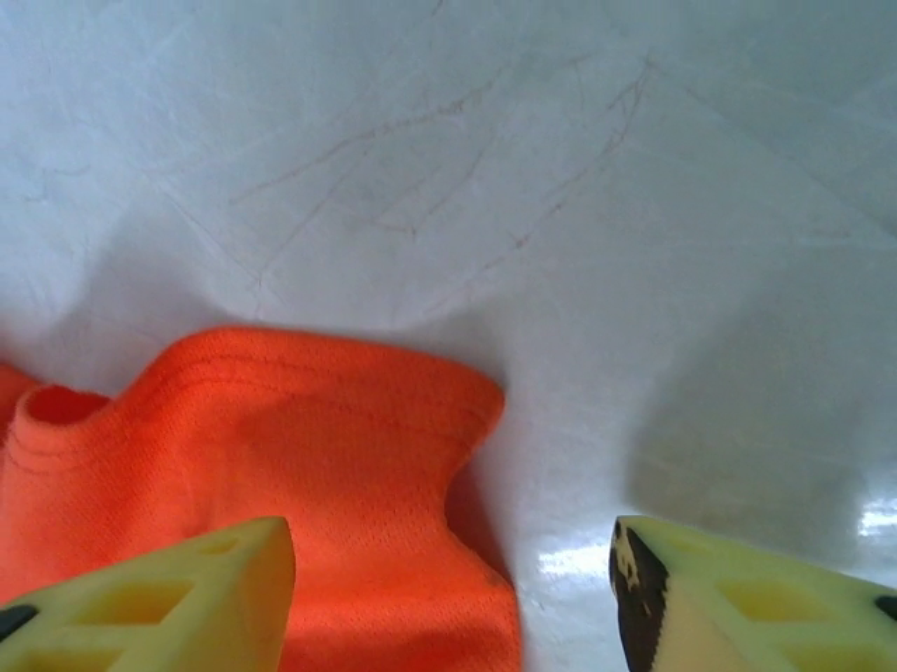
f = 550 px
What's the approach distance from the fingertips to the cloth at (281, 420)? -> 0.032 m
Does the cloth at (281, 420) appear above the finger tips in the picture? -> yes
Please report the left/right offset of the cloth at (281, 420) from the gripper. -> left by 0.037 m
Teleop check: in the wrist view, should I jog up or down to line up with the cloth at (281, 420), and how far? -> up by 0.003 m
